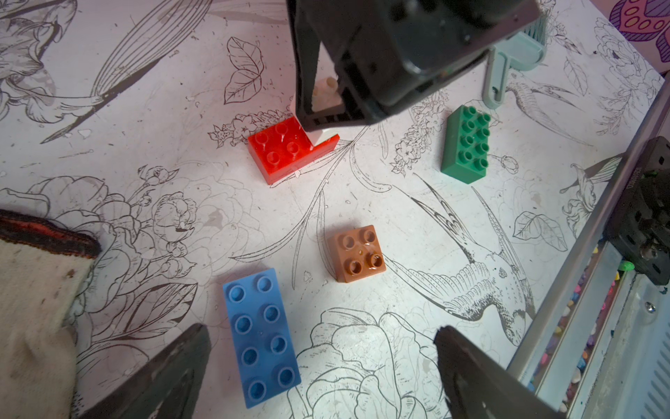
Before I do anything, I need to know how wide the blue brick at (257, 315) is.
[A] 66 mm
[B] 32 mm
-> [B] 32 mm
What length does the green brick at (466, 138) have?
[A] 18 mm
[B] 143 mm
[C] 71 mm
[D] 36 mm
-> [C] 71 mm
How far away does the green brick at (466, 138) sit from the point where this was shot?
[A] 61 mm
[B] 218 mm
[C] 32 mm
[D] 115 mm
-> [B] 218 mm
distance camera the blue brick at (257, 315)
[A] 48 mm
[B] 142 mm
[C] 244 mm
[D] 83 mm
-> [B] 142 mm
